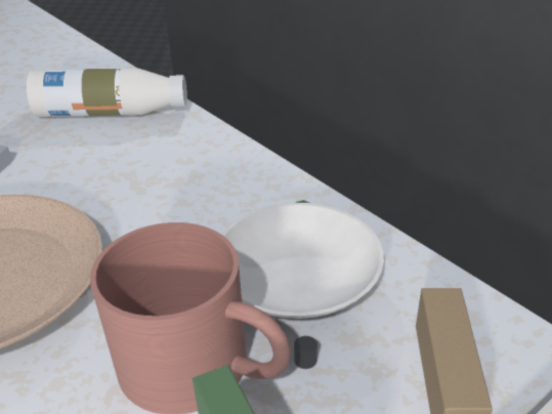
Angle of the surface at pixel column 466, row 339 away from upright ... 90°
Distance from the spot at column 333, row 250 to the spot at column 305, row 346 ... 0.107 m
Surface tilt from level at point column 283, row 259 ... 0°
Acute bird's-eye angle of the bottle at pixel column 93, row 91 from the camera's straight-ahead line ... 89°
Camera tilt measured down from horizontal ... 37°
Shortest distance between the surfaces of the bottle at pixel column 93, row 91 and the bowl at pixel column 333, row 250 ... 0.199 m
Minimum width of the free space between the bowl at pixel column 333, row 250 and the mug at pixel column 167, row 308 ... 0.005 m
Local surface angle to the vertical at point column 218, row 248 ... 0°
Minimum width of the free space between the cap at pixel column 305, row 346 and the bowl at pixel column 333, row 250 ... 0.012 m
